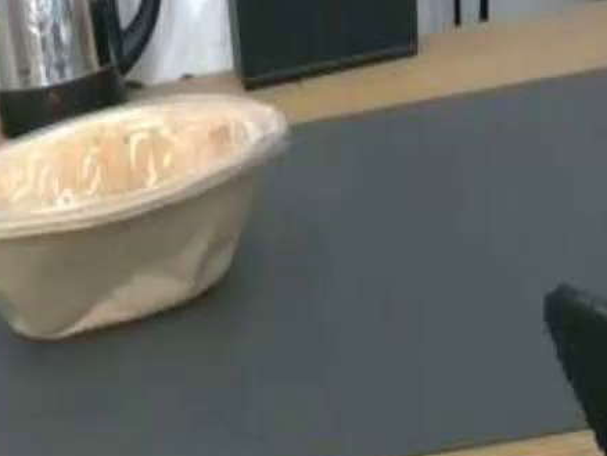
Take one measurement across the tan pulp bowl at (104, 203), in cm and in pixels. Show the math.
Real size ≈ 12.4 cm
Endpoints: (76, 118), (142, 315)
Size in the image = √((142 - 76)² + (315 - 118)²) = 208 px
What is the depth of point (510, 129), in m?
0.50
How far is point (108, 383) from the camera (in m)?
0.33
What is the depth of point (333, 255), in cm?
39.0
